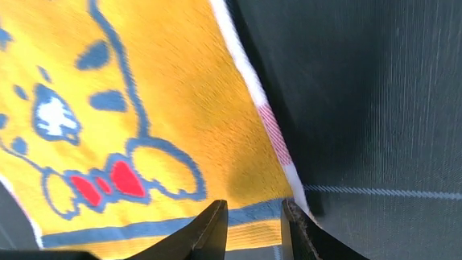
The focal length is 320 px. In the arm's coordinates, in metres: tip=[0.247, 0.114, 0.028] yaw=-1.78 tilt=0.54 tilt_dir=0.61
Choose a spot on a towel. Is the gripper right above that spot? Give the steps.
Towel: at (138, 120)
Going straight down, the gripper lands at: (263, 194)
Error right in the picture ≈ -0.069 m
Error up in the picture ≈ 0.031 m
Picture right, in the arm's axes = (cos(yaw), sin(yaw)) = (cos(-1.78), sin(-1.78)) = (-0.208, -0.978)
Picture up, in the arm's axes = (-sin(yaw), cos(yaw)) = (0.978, -0.208)
Move = error right * picture right + error up * picture up = -0.069 * (-0.208, -0.978) + 0.031 * (0.978, -0.208) = (0.045, 0.061) m
New position = tip + move = (0.247, 0.114) + (0.045, 0.061) = (0.292, 0.175) m
Length of the move = sqrt(0.045^2 + 0.061^2) = 0.076 m
Lined up (within 0.02 m)? 0.076 >= 0.02, so no
